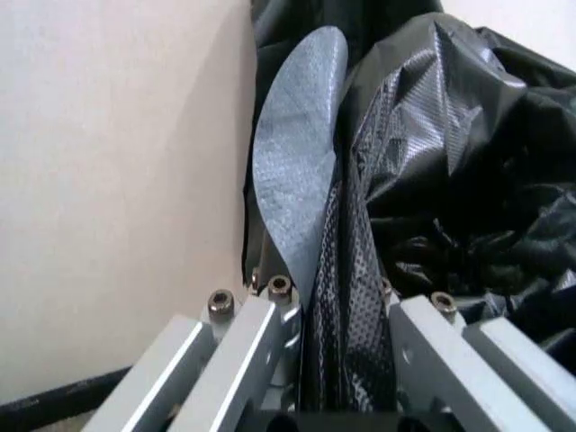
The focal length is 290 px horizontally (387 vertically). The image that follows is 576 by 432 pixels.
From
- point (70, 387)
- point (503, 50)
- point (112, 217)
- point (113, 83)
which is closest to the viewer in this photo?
point (503, 50)

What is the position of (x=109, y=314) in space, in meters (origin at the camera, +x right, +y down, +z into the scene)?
(-0.251, 0.100, 0.411)

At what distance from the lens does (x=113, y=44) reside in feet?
0.936

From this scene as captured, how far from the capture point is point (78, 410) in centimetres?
45.2

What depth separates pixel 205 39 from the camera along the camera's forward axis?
31.4 cm

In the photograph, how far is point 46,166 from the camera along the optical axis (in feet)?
1.005

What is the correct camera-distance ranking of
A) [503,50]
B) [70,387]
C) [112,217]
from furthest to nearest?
[70,387] > [112,217] > [503,50]

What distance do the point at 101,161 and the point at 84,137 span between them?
0.082ft

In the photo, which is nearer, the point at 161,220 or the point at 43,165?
the point at 43,165

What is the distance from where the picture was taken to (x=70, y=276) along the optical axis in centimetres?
36.6

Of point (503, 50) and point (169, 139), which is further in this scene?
point (169, 139)

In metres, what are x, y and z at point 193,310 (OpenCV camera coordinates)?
(-0.149, 0.107, 0.463)

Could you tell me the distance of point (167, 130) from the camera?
0.338m

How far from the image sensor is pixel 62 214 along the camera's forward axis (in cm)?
33.2

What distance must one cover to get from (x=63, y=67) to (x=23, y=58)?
29mm

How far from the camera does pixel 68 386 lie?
17.10 inches

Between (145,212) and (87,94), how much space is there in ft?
0.389

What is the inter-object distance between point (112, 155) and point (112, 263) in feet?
0.377

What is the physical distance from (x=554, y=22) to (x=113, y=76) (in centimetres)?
68.2

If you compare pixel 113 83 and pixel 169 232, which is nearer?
pixel 113 83

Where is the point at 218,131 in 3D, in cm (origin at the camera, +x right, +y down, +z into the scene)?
(-8.5, -8.2, 36.2)

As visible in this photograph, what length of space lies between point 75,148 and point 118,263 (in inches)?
4.89

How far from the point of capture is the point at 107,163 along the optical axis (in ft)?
1.077
